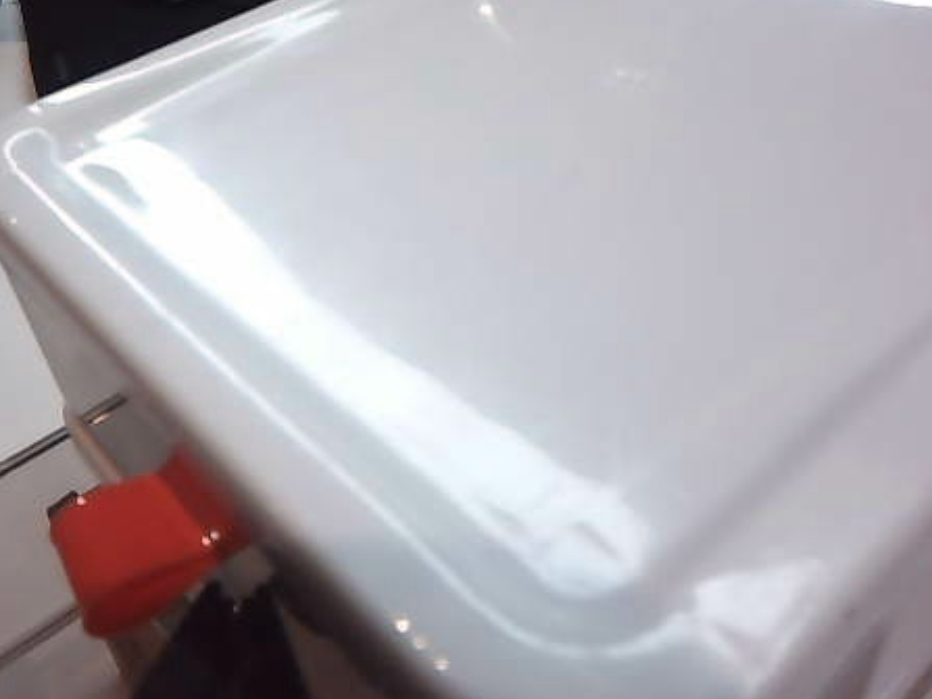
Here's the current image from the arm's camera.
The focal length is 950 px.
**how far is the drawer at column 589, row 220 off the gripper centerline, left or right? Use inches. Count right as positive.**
+1.6

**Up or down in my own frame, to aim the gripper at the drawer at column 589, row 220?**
up

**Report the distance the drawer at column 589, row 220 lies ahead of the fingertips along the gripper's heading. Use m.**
0.039

